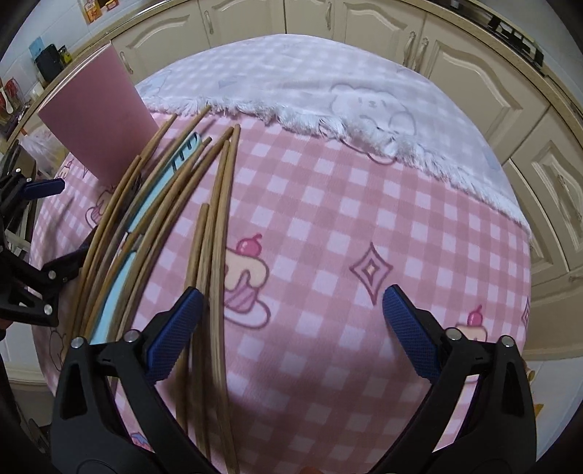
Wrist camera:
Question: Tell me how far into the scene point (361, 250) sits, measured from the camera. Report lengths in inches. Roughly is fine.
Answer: 5 inches

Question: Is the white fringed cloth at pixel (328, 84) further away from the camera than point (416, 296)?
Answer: yes

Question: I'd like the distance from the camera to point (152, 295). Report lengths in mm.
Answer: 119 millimeters

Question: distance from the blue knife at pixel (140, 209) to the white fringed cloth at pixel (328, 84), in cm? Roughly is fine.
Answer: 20 centimeters

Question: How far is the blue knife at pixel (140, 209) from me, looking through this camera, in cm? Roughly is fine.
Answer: 14 centimeters

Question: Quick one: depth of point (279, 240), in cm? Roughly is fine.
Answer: 13 centimeters

